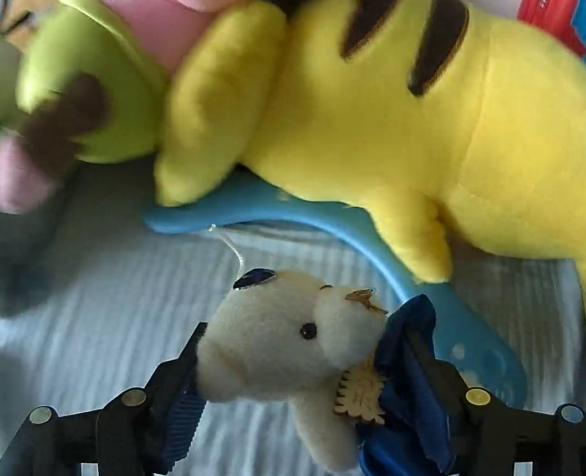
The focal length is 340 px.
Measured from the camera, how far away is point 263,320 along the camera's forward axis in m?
0.095

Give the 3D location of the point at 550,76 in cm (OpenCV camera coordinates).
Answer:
(10.5, -6.7, 9.9)

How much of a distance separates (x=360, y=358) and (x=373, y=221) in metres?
0.084

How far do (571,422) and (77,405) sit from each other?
22.9 centimetres

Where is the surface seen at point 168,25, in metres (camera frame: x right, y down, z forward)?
(-0.049, -0.083, 0.109)

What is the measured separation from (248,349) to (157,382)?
2.7 centimetres

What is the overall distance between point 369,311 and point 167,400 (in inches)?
2.34

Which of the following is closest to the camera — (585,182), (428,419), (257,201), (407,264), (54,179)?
(428,419)

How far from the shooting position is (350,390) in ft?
0.311

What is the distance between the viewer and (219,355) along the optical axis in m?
0.091

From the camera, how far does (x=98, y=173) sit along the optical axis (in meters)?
0.245

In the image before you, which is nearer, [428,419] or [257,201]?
[428,419]

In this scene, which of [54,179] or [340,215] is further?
[340,215]

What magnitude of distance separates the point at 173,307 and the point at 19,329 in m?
0.129

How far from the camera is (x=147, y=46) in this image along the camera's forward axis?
0.368 feet

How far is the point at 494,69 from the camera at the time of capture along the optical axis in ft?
0.350

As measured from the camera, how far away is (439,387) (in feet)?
0.241

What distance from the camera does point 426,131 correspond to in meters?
0.118

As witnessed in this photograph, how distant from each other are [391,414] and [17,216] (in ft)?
0.743

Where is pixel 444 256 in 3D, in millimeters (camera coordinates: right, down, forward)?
(72, 9, 152)

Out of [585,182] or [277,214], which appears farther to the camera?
[277,214]

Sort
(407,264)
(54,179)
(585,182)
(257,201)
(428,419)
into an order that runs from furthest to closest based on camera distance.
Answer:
(257,201) > (407,264) > (54,179) > (585,182) > (428,419)

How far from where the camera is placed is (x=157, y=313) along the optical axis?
0.615 feet
